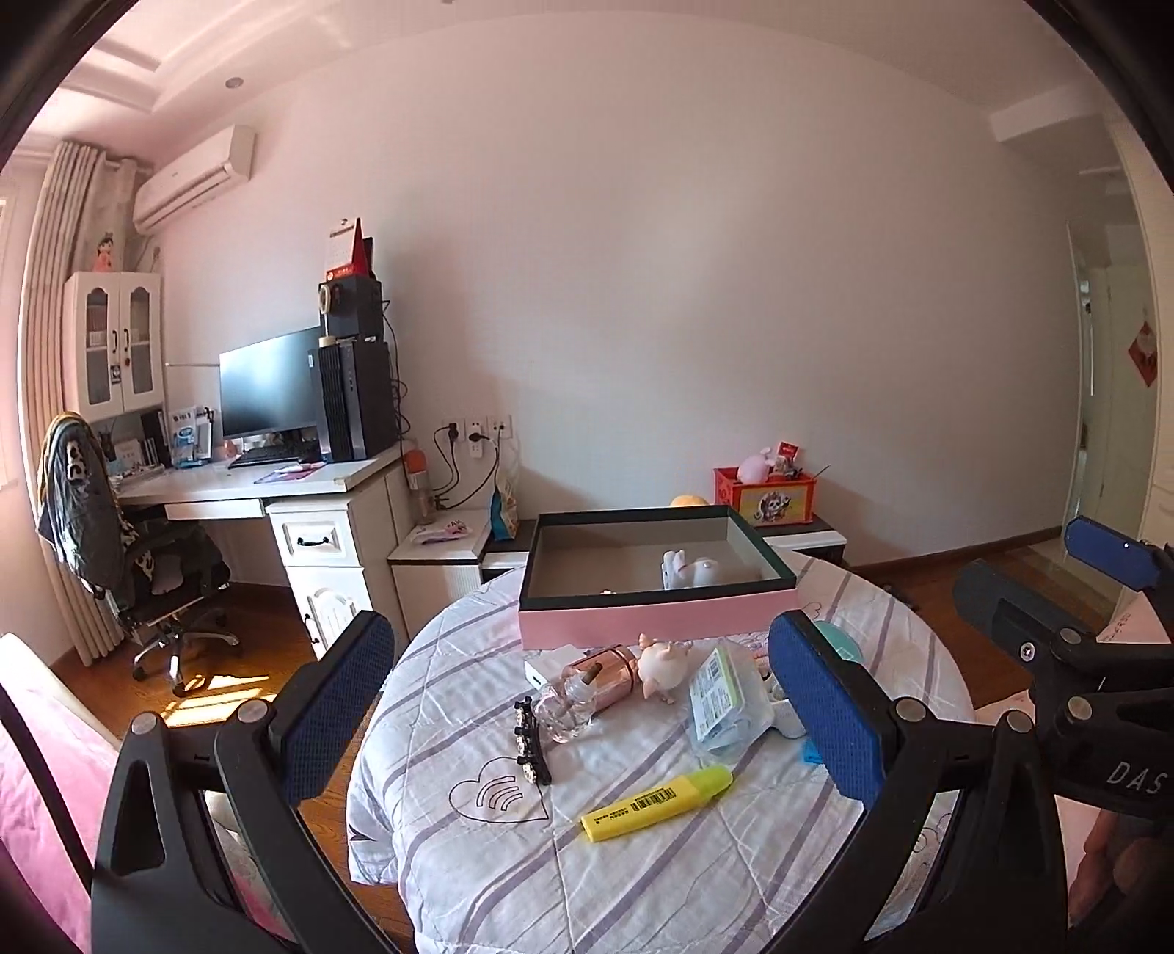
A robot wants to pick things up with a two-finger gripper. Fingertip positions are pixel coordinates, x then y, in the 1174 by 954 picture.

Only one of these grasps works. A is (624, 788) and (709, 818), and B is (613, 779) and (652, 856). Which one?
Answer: B

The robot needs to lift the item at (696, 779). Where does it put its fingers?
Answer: [[646, 782], [675, 831]]

